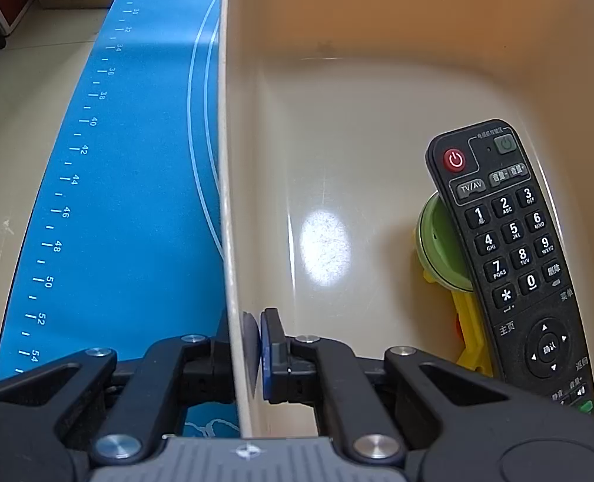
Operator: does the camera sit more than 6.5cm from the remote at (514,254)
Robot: yes
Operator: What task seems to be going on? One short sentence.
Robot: The gripper seems to be grasping the rim of a beige bin.
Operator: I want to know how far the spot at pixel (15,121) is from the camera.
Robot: 71.9cm
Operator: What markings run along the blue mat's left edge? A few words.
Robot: White ruler ticks and numbers
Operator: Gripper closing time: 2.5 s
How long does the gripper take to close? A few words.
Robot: 2.5 s
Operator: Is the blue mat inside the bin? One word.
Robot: No
